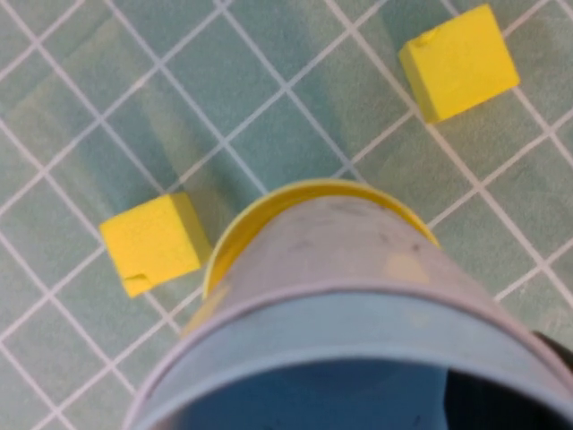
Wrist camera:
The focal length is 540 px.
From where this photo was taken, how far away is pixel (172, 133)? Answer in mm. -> Pixel (172, 133) lies at roughly 261 mm from the camera.
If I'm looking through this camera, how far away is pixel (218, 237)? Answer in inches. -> In camera coordinates, pixel (218, 237) has a depth of 10.5 in.
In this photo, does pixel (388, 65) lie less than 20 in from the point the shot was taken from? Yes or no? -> yes
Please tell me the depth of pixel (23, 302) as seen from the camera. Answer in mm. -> The distance between the lens and pixel (23, 302) is 277 mm.
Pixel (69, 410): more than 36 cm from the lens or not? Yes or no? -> no
